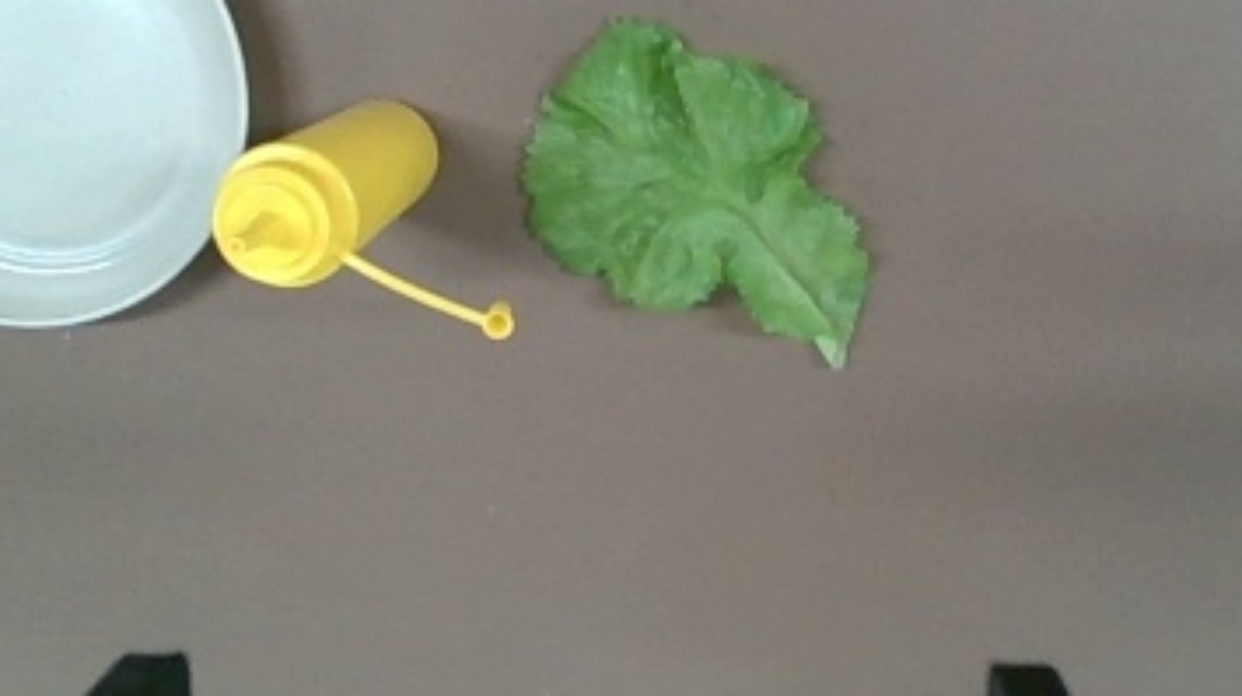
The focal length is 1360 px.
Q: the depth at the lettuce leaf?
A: 56.4 cm
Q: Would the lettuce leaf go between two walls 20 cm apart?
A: yep
